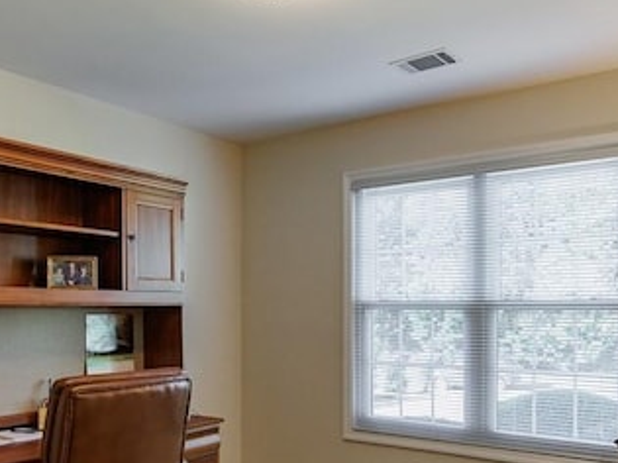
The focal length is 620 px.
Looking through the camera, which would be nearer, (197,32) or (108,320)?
(197,32)

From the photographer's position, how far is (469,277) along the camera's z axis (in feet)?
11.6

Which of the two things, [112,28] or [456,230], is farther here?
[456,230]

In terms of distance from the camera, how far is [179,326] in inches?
141

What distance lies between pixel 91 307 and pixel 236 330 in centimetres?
131

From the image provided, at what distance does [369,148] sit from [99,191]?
1.64 m

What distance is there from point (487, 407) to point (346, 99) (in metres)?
1.93

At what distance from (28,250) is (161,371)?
1319 millimetres

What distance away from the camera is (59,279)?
3.24 m

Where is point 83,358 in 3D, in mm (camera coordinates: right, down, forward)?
(-1237, 706, 3462)

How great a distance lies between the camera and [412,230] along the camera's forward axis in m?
3.83

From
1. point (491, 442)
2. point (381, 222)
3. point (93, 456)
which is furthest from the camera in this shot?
point (381, 222)

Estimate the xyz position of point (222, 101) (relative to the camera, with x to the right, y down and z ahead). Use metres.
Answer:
(-0.48, -0.73, 3.71)

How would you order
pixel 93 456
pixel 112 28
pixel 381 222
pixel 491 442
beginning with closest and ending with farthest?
pixel 93 456 < pixel 112 28 < pixel 491 442 < pixel 381 222

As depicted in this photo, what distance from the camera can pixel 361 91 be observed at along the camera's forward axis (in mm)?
3535

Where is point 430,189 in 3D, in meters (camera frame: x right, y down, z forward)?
(0.74, -0.24, 3.76)

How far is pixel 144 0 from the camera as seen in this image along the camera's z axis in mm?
2570

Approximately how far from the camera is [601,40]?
2822mm

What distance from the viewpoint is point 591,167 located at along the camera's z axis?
3178mm

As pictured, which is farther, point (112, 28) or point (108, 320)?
point (108, 320)

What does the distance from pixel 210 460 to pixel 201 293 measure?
131 cm

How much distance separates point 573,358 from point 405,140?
1.62 metres

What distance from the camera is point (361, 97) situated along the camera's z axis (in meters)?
3.63
